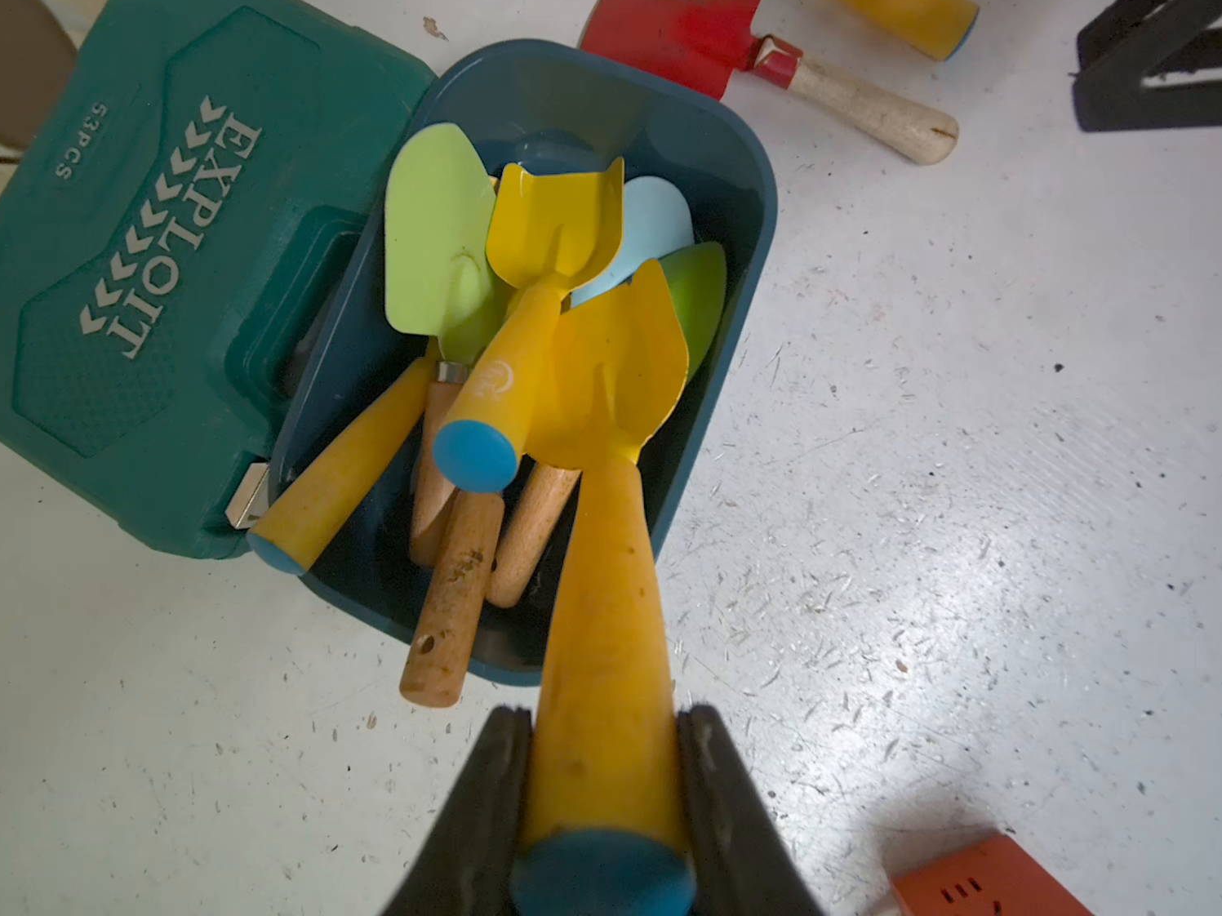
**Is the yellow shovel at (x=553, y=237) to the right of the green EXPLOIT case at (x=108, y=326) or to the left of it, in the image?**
right

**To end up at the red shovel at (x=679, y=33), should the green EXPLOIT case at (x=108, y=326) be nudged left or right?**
right

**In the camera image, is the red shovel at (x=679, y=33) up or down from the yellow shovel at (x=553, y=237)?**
up

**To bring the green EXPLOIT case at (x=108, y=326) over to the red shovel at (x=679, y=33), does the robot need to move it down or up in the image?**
up

